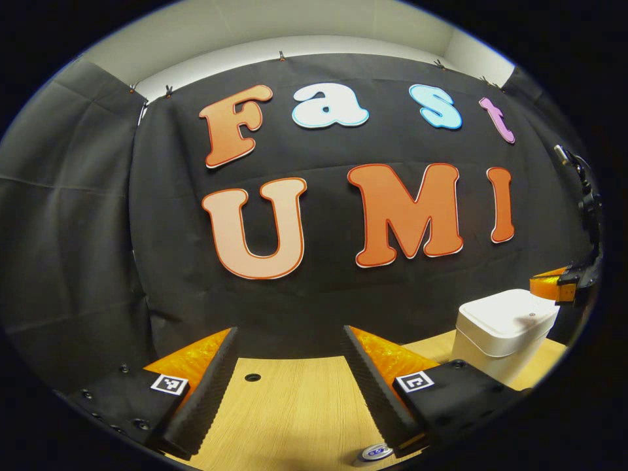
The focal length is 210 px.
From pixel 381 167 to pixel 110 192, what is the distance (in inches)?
34.23

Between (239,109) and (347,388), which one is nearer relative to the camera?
(347,388)

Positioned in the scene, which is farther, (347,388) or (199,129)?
(199,129)

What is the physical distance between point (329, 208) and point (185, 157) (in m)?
0.539

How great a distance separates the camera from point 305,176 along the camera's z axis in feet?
1.781

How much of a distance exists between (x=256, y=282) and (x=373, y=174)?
465mm

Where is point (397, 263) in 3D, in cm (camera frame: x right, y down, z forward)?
(23.2, 8.7, 54.2)

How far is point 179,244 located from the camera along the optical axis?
56.1cm

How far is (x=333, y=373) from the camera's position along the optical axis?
481 mm

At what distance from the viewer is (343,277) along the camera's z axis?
542mm

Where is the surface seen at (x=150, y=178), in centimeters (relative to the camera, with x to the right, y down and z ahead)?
(-55.4, -23.4, 53.6)

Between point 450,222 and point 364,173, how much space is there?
0.308m

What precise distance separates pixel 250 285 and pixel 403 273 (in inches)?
16.98

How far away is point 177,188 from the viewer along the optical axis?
1.867ft

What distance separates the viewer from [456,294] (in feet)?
1.868

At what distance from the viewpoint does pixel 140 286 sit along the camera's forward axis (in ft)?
1.689

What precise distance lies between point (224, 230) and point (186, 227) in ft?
0.484

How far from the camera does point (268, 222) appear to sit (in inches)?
21.92

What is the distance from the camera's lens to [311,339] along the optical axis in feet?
1.853

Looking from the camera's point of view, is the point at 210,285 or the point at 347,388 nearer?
the point at 347,388

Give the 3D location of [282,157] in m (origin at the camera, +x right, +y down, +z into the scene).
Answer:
(-0.083, -0.251, 0.553)
